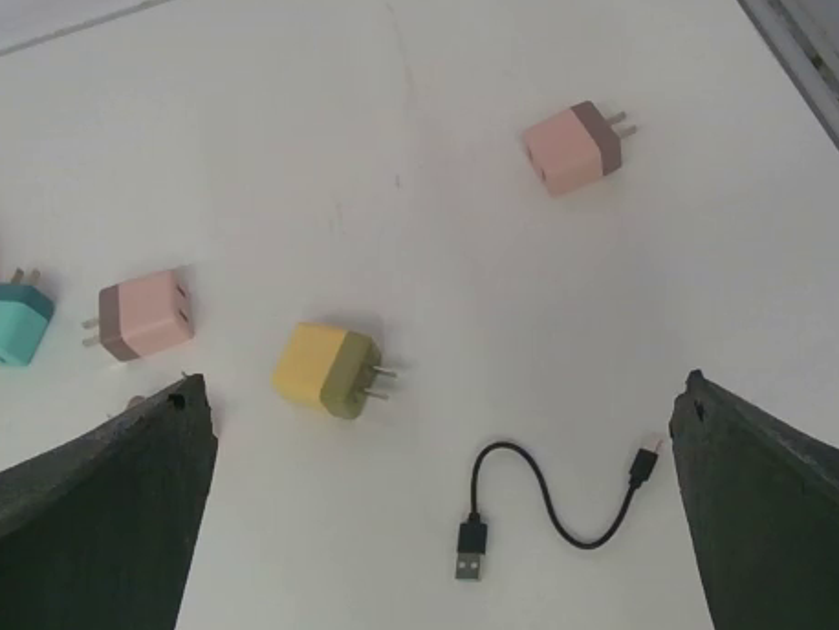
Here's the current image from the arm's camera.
If one person said the yellow plug at column 328, row 365 is left of the mint-green USB plug at column 6, row 323 and another said the mint-green USB plug at column 6, row 323 is left of the yellow plug at column 328, row 365, which claim would be right, the second claim or the first claim?
Answer: the second claim
In the camera view, which side of the yellow plug at column 328, row 365, right or left, faces toward the gripper?
Answer: right
